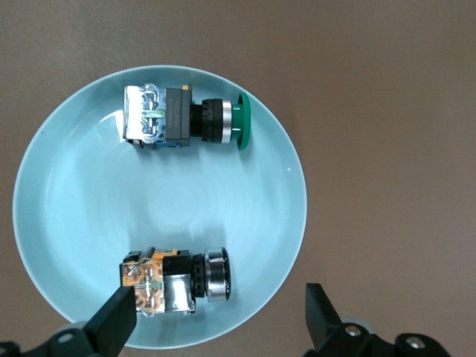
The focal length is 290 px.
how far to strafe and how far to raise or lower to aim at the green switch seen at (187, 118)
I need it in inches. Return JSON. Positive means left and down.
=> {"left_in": 0.9, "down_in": -3.9}
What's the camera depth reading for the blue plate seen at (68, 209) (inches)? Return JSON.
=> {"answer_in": 7.4}
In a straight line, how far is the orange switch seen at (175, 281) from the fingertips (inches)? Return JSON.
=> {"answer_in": 1.3}
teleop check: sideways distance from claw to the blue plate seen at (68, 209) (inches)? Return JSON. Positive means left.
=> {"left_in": 4.1}
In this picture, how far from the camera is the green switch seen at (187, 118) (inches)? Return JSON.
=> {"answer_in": 7.1}
